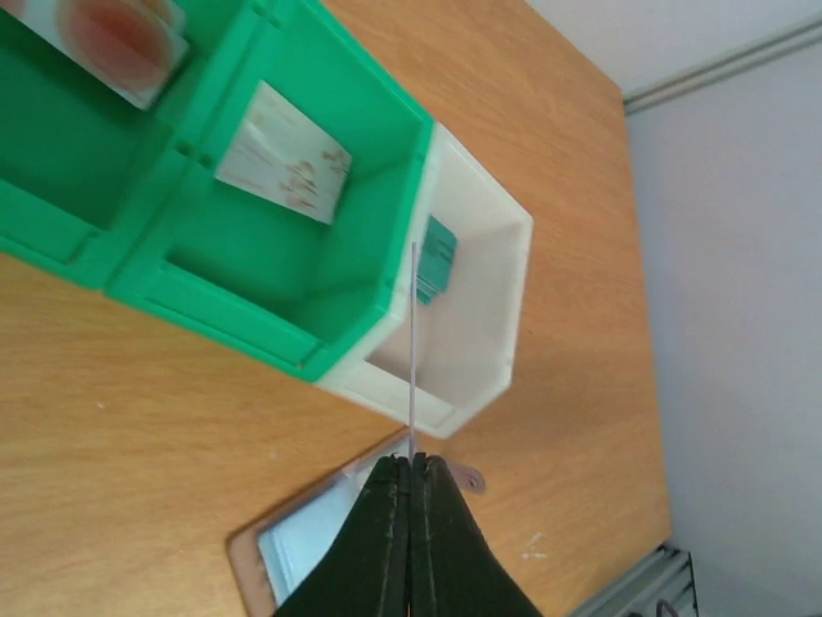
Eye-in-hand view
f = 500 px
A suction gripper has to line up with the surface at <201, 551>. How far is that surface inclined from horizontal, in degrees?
0

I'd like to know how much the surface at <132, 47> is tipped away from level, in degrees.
1

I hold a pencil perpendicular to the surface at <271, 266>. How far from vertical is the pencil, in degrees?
0

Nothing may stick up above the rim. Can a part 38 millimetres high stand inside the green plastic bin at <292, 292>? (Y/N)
Y

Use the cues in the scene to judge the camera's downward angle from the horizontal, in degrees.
44

